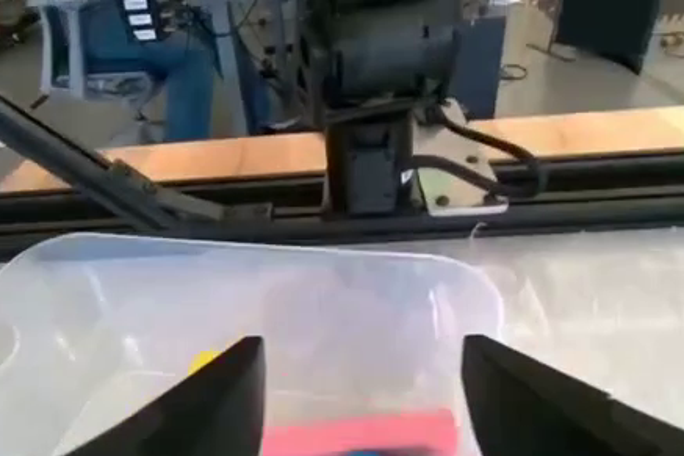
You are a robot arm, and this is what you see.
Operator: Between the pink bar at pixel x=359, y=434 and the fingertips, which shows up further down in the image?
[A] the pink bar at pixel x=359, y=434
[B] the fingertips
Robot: [A]
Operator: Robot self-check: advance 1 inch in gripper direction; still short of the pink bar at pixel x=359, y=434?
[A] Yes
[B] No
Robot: [A]
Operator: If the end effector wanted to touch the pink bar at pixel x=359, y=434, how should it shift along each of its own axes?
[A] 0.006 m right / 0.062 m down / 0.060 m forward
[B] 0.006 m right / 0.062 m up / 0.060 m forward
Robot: [A]
